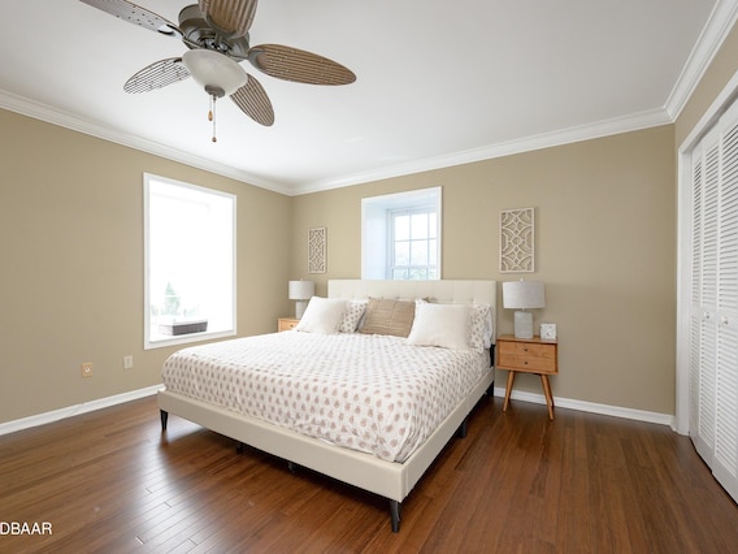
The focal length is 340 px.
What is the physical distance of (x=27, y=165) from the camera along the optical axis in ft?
8.90

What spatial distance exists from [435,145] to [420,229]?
130 centimetres

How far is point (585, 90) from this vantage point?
257cm

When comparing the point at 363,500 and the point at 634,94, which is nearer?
the point at 363,500

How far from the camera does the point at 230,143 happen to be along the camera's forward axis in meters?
3.50

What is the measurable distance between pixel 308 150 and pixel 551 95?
2.32 m

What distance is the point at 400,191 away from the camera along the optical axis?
13.8 ft

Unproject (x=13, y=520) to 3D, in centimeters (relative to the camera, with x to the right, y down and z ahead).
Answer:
(-178, 122, 165)

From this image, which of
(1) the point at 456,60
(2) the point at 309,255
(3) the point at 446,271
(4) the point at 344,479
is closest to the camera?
(4) the point at 344,479

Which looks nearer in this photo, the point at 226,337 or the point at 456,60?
the point at 456,60

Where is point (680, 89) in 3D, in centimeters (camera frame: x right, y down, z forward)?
(224, -136, 248)

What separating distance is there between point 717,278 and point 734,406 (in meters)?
0.73

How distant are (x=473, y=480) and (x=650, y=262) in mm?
2379

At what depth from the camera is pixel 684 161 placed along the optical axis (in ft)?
8.66

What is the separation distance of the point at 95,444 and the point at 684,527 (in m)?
3.61

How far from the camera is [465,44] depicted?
80.5 inches

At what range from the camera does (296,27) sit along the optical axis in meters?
1.91

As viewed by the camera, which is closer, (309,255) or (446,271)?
(446,271)

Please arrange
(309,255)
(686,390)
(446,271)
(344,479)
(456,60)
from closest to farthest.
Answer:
(344,479), (456,60), (686,390), (446,271), (309,255)

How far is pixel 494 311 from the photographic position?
3.50 m

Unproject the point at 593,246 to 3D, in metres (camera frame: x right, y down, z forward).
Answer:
(2.06, -0.28, 3.15)

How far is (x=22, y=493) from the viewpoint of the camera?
1.86m

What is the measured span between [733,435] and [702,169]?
5.56ft
